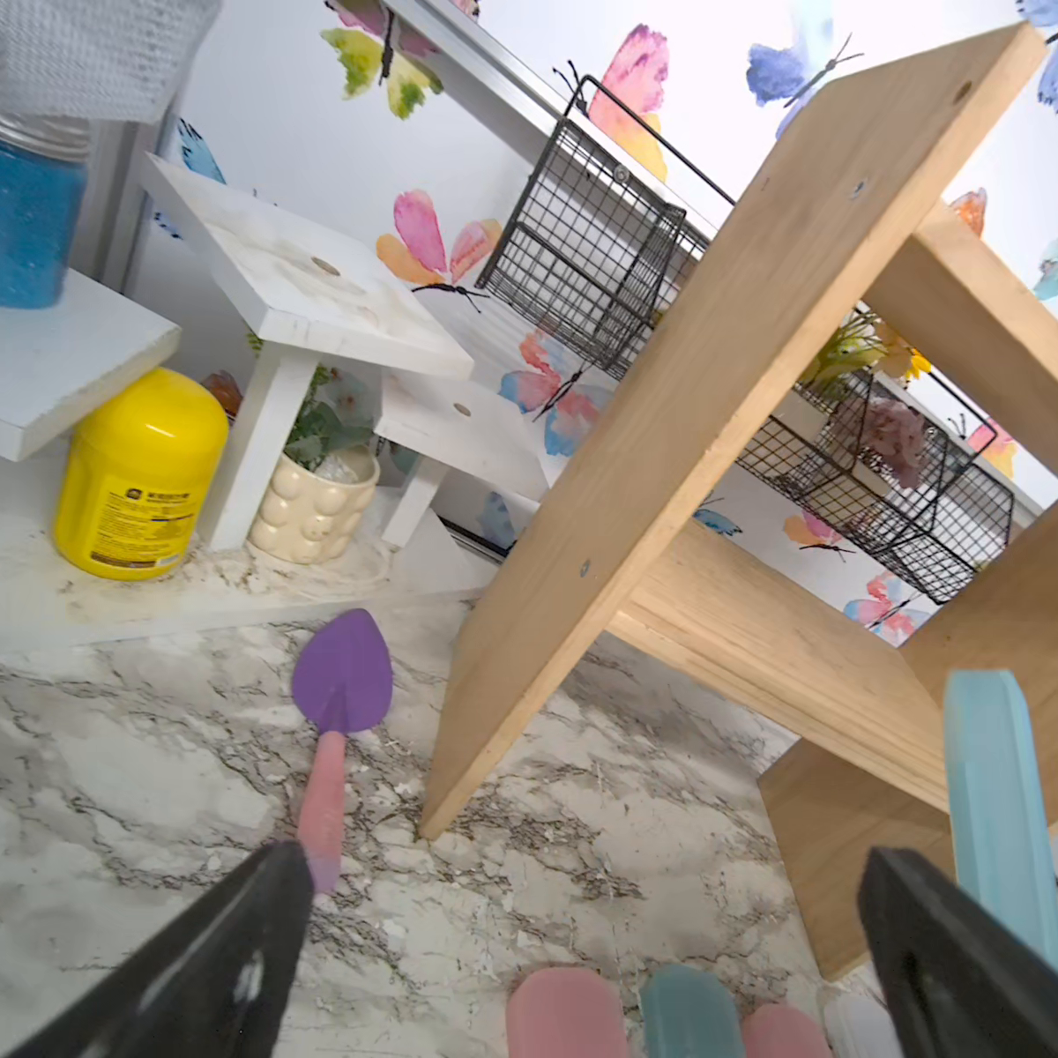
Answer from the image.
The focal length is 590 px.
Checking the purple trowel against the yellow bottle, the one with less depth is the yellow bottle.
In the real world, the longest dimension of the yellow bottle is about 12.8 cm.
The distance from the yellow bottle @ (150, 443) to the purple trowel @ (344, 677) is 19.2 cm.
